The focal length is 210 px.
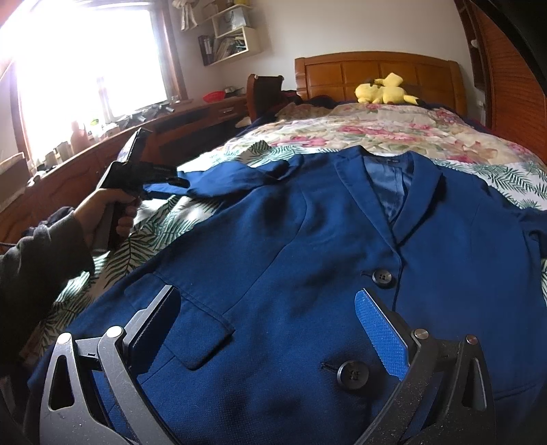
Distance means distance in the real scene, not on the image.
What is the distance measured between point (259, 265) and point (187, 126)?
4.561 feet

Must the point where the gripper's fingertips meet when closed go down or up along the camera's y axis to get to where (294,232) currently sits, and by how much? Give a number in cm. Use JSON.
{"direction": "up", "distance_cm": 3.0}

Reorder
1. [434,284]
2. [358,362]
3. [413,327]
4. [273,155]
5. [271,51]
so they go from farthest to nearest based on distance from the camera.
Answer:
1. [271,51]
2. [273,155]
3. [434,284]
4. [413,327]
5. [358,362]

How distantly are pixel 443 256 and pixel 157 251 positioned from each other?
361mm

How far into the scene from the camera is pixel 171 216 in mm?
343

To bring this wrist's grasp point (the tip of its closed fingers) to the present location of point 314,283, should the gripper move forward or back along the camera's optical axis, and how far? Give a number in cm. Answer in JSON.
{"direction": "forward", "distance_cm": 4.6}

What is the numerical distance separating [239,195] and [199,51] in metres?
2.18

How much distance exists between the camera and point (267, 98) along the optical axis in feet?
4.06

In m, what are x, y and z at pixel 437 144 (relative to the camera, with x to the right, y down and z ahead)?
(0.569, -0.277, 0.493)

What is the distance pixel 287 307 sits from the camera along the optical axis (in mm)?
154

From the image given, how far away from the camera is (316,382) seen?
0.09 meters

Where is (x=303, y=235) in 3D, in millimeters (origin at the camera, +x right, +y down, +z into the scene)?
(41, 10, 241)

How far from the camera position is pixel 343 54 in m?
1.21

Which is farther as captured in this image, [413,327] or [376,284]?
[376,284]

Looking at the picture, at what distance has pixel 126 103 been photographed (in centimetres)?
120.4

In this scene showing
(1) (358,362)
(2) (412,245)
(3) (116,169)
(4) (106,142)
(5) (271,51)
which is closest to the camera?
(1) (358,362)

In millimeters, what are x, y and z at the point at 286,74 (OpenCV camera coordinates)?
(172, -1423, 1587)

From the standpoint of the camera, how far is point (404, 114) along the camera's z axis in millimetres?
939

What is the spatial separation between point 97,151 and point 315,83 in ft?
5.47

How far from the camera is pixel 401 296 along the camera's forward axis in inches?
5.68

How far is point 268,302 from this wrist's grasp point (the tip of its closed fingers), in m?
0.04

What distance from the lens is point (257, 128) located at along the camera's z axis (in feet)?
3.54

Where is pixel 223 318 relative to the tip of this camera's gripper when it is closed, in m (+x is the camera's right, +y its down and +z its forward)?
(-0.035, 0.035, 0.020)

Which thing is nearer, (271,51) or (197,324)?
(197,324)

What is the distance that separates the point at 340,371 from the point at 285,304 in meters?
0.07

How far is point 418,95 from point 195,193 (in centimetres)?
171.0
